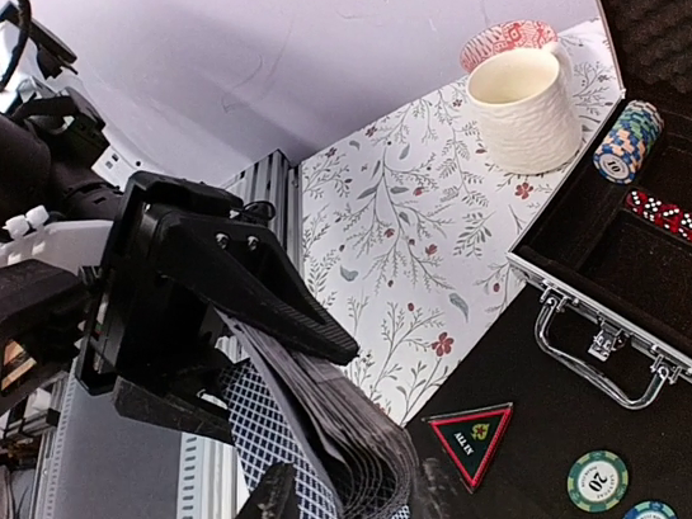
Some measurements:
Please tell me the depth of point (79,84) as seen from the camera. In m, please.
Approximately 0.374 metres.
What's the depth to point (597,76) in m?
Approximately 0.398 metres.
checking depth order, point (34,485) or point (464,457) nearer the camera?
Point (464,457).
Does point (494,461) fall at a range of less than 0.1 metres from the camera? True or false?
False.
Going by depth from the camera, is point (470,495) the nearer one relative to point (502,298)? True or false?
True.
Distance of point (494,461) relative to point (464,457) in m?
Approximately 0.022 metres.
